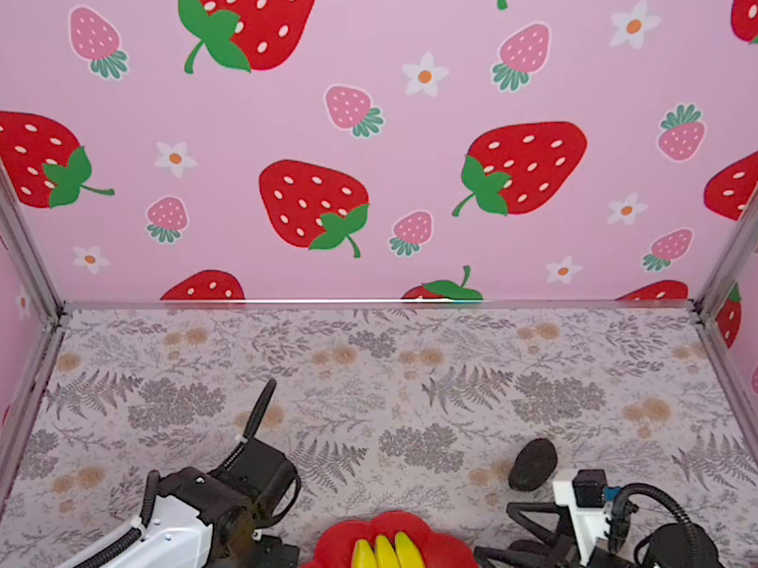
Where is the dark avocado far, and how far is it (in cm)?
(534, 462), 99.5 cm
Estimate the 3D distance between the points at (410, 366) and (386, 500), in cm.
25.8
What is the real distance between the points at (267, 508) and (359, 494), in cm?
31.0
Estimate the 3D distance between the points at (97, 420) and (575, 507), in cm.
74.1
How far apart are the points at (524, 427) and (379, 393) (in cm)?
23.4
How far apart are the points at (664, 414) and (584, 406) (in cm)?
12.5
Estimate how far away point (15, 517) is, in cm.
98.8
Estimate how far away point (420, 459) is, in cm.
104.1
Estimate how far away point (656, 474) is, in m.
1.02
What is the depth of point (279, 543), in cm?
78.4
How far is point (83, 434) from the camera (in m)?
1.07
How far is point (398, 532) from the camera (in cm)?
91.8
